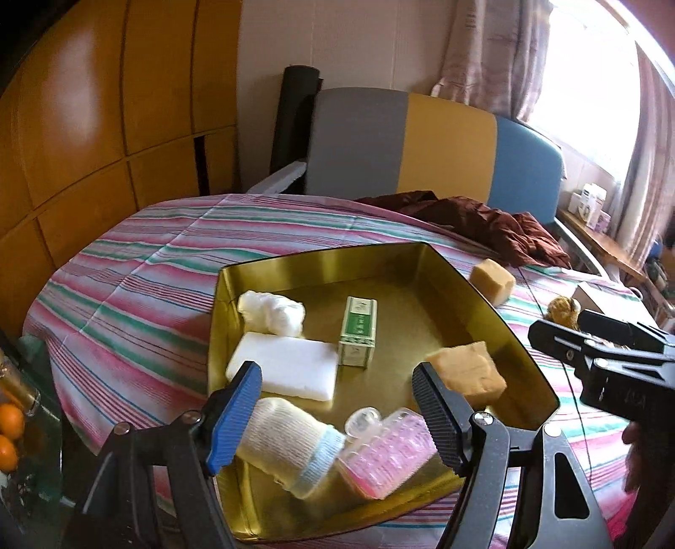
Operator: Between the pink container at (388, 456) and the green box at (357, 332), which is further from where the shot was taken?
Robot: the green box
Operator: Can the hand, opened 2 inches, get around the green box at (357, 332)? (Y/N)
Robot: Y
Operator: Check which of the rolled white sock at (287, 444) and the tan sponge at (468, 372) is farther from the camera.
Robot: The more distant is the tan sponge.
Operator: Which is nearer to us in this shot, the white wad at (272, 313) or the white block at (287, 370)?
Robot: The white block is in front.
